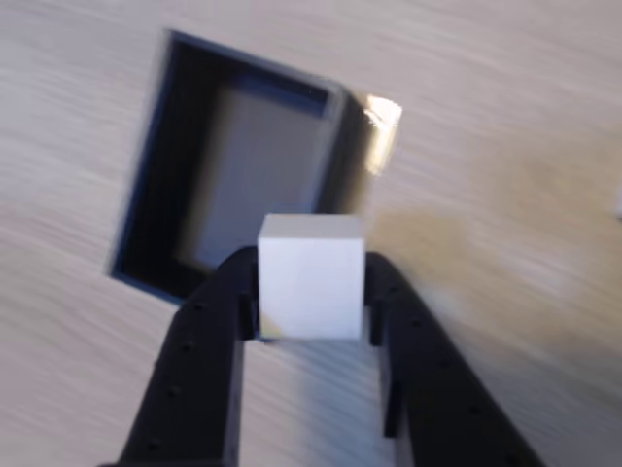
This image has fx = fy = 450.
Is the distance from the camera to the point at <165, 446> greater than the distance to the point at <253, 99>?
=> nope
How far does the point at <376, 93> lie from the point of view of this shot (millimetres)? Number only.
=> 160
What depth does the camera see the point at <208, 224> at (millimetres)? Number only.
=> 169
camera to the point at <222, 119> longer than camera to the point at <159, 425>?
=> yep
